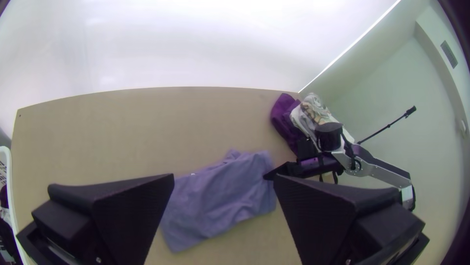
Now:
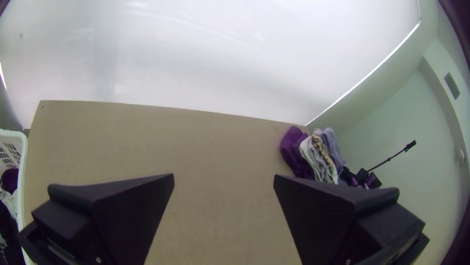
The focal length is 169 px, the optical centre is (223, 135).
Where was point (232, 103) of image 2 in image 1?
[215, 75]
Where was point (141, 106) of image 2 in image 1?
[114, 92]
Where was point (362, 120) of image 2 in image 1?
[357, 85]
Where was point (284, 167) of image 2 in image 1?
[276, 137]
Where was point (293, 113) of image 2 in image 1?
[283, 80]
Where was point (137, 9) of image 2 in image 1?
out of view
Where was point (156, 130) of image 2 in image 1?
[131, 114]
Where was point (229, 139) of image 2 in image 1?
[211, 113]
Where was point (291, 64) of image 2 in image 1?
[273, 27]
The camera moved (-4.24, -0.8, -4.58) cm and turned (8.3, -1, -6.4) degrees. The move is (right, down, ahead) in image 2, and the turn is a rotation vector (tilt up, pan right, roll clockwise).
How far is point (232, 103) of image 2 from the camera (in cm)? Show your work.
Match in image 1: (215, 75)
Lens distortion: small
Corrected for the turn = (215, 75) rotated by (-8.3, 1, 6.4) degrees = (223, 101)
Parallax in x = 223 - 232 = -9 px, too small to triangulate
Depth ~ 76.2 cm
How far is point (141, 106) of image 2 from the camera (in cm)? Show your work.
Match in image 1: (114, 92)
Lens distortion: too large to triangulate
Depth ~ 45.9 cm
